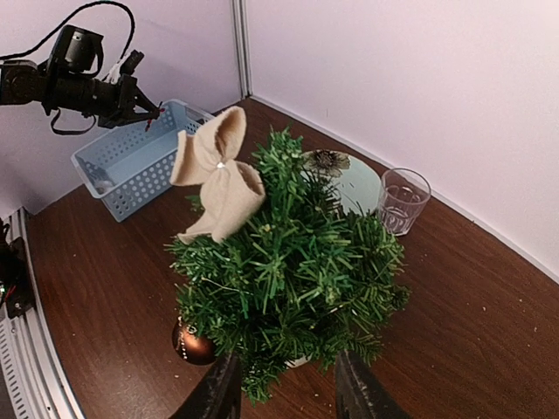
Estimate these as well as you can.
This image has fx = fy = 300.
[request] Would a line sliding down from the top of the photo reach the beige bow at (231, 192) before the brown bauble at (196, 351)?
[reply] yes
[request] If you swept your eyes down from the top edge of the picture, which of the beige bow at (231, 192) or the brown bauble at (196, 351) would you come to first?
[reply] the beige bow
